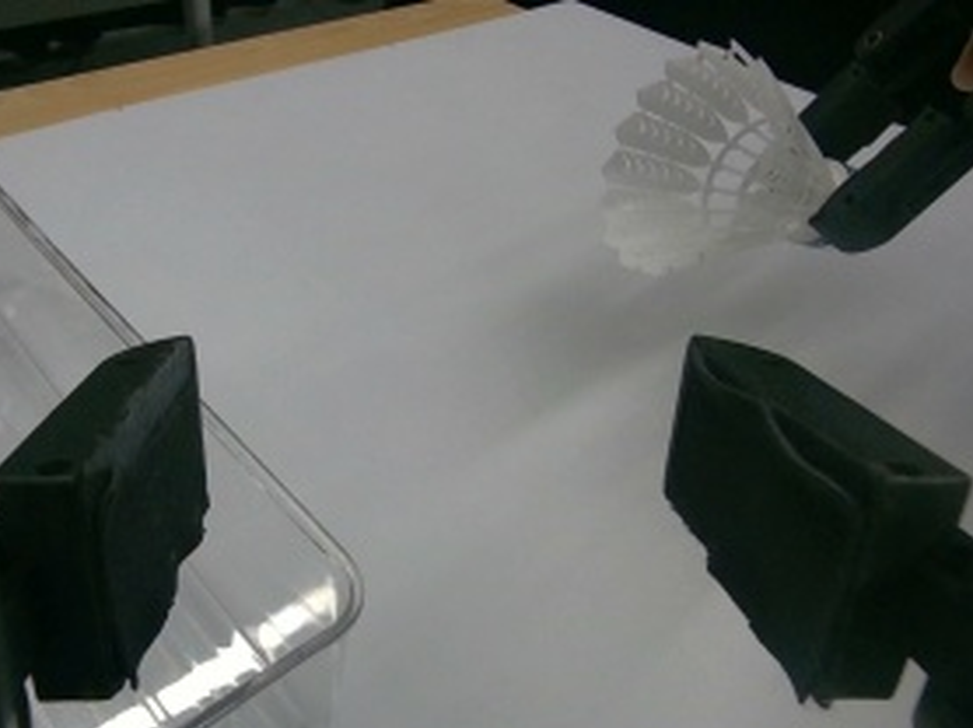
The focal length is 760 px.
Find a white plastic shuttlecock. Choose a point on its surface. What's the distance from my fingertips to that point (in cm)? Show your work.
Where the fingertips would meet: at (452, 433), depth ≈ 11.2 cm
White plastic shuttlecock: at (722, 180), depth ≈ 23.2 cm
Forward = object depth - fingertip depth = 23.2 - 11.2 = 12.0 cm
Right of the fingertips ≈ 9.4 cm
Down from the fingertips ≈ -7.6 cm
Total distance = sqrt(forward^2 + right^2 + down^2) = sqrt(12.0^2 + 9.4^2 + (-7.6)^2) = 17.0 cm
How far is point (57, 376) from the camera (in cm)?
26.1
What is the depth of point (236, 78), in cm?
48.6
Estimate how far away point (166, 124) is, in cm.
40.7
